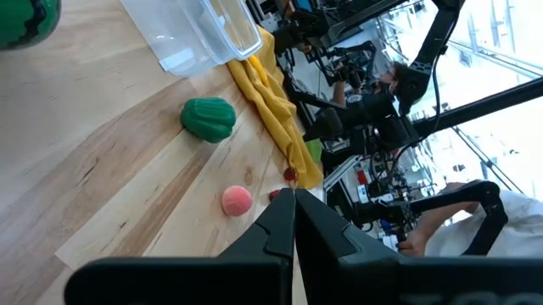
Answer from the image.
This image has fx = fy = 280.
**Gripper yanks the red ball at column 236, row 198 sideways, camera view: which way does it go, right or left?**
Right.

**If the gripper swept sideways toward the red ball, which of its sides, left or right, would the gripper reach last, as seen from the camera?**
Left.

